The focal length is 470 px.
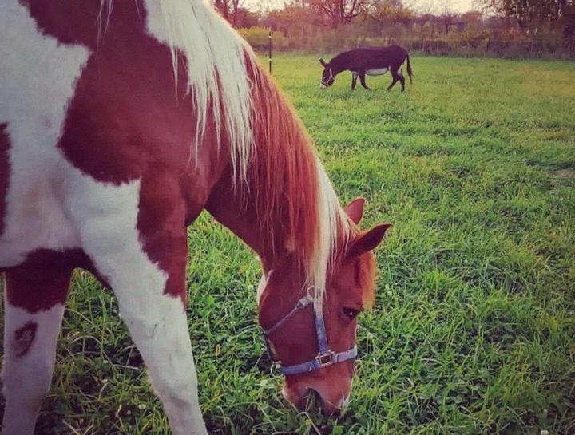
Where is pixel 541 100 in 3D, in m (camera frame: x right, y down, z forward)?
(2.19, -1.01, 4.03)

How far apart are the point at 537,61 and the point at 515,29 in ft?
1.07

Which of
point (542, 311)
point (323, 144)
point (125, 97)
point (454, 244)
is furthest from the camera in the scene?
point (323, 144)

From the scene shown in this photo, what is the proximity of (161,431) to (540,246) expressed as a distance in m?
2.17

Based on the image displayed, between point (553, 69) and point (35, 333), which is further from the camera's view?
point (553, 69)

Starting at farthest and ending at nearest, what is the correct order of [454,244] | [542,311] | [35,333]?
[454,244]
[542,311]
[35,333]

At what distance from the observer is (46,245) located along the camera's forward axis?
43.8 inches

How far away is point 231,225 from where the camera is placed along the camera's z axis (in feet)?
4.94

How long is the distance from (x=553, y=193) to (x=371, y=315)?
1785 mm

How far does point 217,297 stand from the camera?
2256 millimetres

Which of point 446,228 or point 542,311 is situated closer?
point 542,311

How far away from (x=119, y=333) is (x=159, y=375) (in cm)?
98

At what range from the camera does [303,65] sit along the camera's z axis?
7219mm

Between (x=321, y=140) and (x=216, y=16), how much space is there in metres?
3.02

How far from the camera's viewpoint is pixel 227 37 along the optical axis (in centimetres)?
133

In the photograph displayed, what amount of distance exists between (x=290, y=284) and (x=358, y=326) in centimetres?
74

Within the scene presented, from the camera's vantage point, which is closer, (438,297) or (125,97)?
(125,97)

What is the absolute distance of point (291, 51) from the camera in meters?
6.43

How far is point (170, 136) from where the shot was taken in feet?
3.66

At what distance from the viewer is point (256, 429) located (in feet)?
5.31

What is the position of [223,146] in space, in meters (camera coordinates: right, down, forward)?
(-0.18, -0.20, 1.31)

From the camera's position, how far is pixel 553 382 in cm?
177

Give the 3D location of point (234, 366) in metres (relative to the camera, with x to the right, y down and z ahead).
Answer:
(-0.21, 0.59, 1.86)
